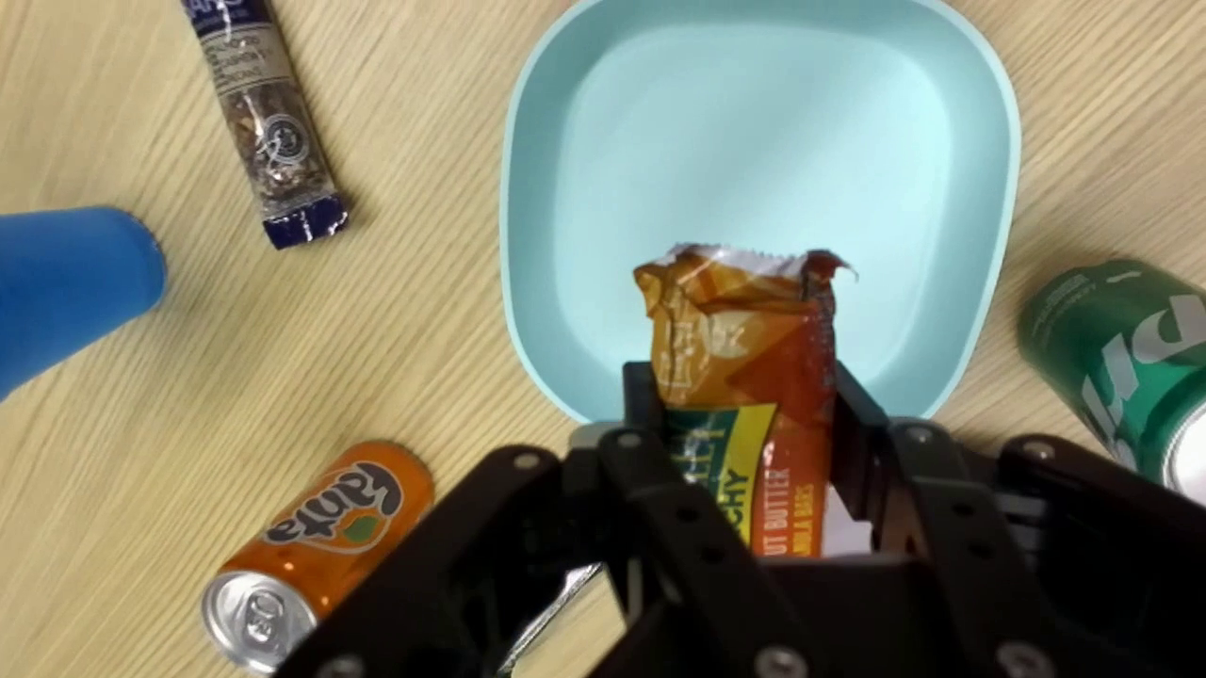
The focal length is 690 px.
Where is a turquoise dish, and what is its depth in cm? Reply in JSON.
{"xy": [753, 132], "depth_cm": 28.1}
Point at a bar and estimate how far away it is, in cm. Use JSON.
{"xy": [741, 321], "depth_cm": 14.1}
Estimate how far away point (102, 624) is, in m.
0.45
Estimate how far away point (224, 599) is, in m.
0.27
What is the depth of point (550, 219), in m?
0.30
